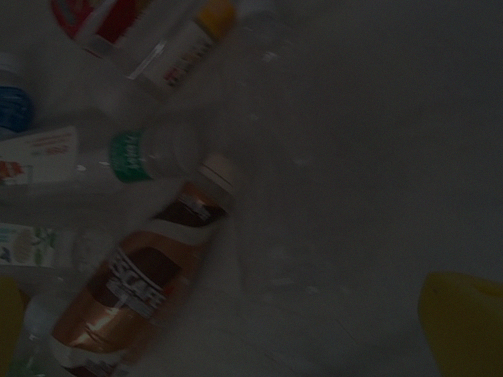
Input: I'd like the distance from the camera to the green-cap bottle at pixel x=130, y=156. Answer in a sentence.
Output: The distance from the camera to the green-cap bottle at pixel x=130, y=156 is 284 millimeters.
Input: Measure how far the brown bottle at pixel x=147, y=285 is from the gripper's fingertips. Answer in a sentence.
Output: The brown bottle at pixel x=147, y=285 lies roughly 163 millimeters from the fingertips.
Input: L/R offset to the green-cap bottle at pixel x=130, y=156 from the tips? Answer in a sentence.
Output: To line the gripper up with the green-cap bottle at pixel x=130, y=156, it needs to move 60 millimeters left.
